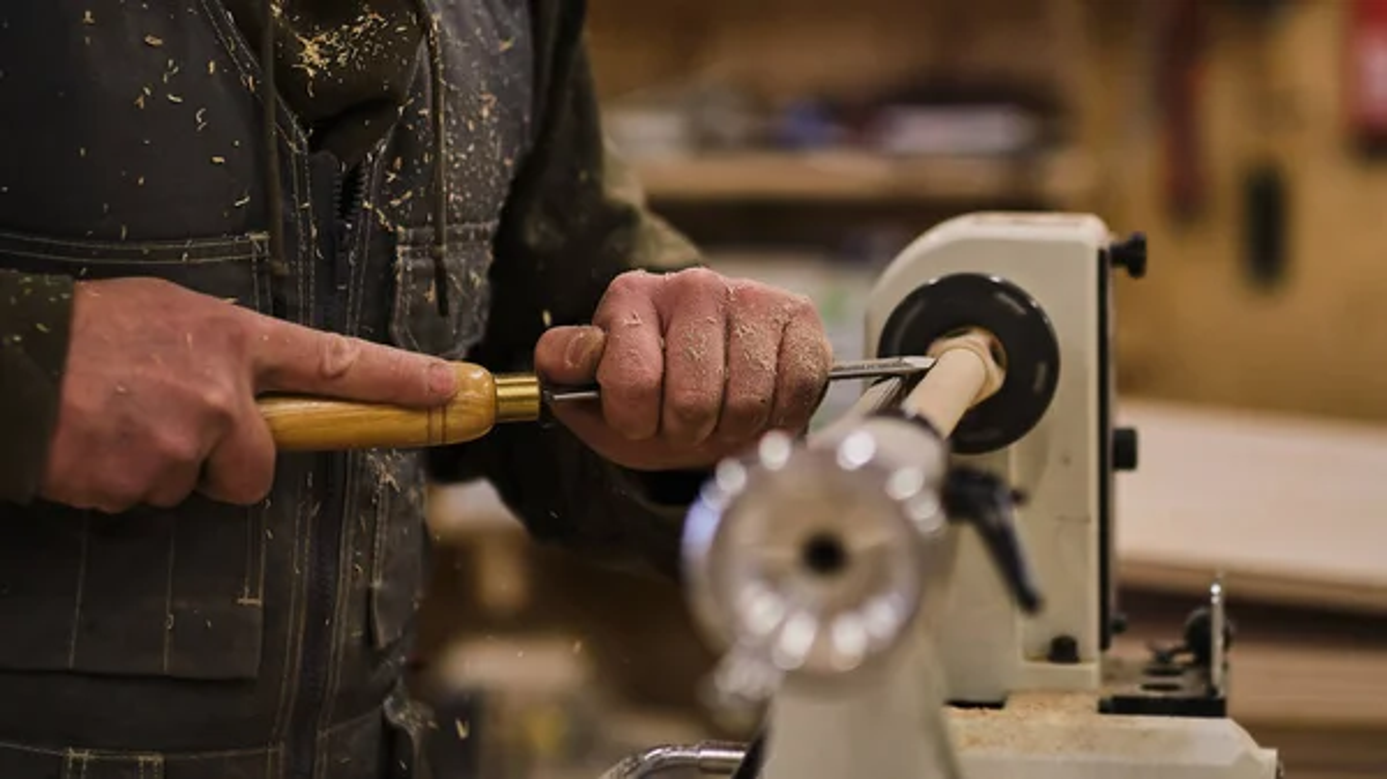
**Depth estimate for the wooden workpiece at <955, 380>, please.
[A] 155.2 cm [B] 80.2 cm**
[A]

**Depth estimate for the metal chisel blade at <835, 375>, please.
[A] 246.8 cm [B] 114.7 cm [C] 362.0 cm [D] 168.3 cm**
[D]

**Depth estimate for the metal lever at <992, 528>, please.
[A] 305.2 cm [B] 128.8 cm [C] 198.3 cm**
[B]

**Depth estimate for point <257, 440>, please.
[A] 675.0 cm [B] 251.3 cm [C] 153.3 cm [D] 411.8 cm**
[C]

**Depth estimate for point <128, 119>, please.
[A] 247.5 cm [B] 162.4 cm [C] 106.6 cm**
[B]

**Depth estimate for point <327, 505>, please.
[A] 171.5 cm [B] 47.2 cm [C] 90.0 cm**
[A]

